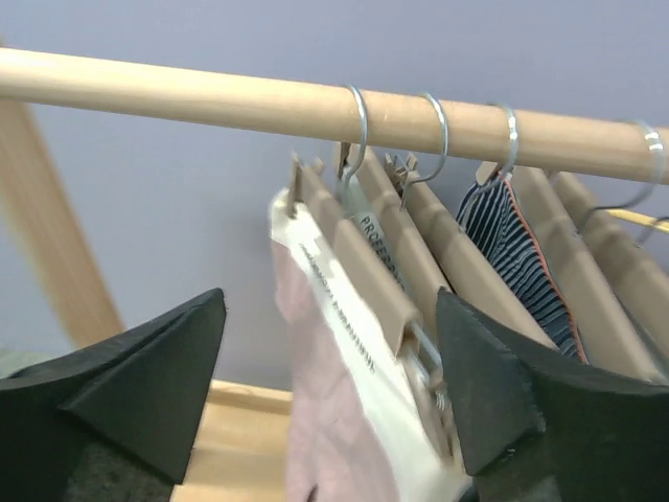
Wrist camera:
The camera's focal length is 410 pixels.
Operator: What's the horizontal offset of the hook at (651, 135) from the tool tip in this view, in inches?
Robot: Looks like 6.1 inches to the right.
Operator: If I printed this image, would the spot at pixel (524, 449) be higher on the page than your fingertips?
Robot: No.
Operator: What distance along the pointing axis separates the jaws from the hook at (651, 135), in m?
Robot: 0.089 meters from the fingertips.
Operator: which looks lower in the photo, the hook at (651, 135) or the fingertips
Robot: The fingertips are lower in the photo.
